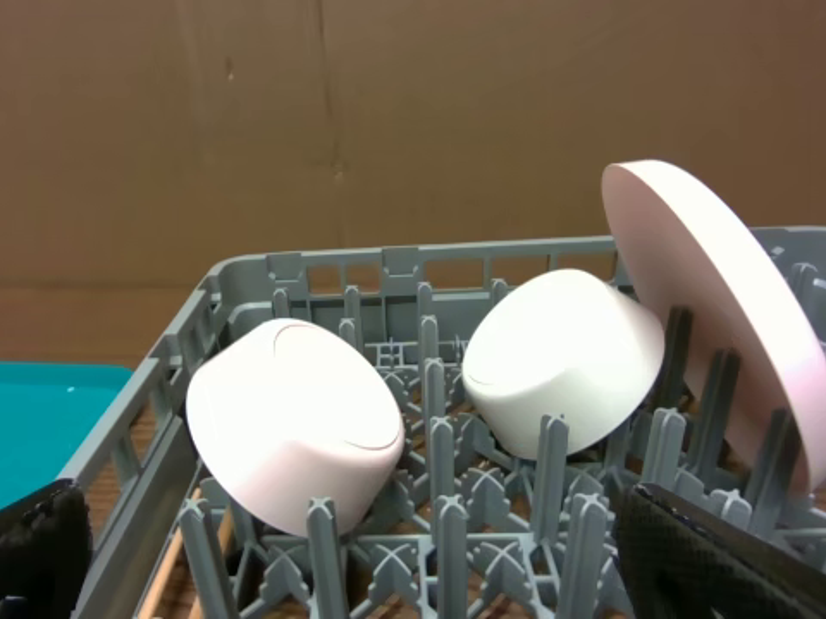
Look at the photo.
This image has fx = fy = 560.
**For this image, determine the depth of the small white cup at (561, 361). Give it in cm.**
28.2 centimetres

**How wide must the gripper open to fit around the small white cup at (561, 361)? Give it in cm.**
10.3 centimetres

